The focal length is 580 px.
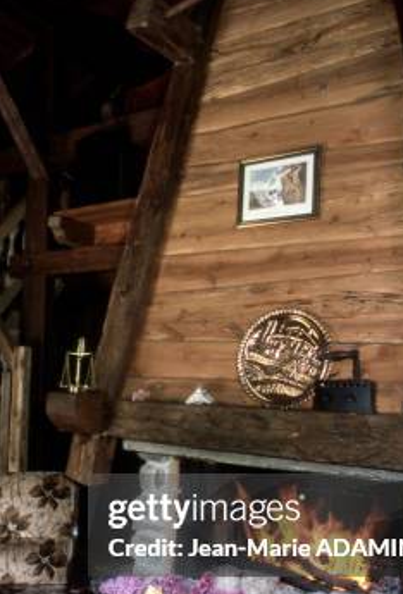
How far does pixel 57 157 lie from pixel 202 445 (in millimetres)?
3459

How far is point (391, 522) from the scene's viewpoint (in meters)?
2.99

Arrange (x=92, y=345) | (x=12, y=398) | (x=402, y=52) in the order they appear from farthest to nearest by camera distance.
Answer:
(x=92, y=345) → (x=12, y=398) → (x=402, y=52)

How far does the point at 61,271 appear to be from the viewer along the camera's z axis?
492cm

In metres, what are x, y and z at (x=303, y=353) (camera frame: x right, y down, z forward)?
(0.51, 0.29, 2.88)

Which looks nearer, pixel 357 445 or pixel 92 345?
pixel 357 445

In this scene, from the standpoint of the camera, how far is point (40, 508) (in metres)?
3.44

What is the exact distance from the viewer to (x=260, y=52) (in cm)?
351

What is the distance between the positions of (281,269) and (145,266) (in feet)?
2.85

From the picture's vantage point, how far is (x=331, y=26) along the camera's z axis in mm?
3287

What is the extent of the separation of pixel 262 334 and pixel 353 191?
0.84m

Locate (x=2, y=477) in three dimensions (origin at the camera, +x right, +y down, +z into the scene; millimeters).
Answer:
(-1271, 1157, 3517)

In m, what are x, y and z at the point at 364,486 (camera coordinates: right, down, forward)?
(0.93, 1.09, 3.28)

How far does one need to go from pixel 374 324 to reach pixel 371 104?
112 cm

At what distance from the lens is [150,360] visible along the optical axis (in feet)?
11.5

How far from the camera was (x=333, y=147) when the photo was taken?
3118mm

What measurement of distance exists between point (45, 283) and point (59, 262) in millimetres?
349

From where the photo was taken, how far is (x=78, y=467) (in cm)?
339

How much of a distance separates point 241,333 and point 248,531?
122 cm

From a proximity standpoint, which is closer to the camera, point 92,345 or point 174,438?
point 174,438

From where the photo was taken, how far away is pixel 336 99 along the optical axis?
316 cm

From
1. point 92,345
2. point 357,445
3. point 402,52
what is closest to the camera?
point 357,445

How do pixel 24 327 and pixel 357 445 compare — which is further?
pixel 24 327
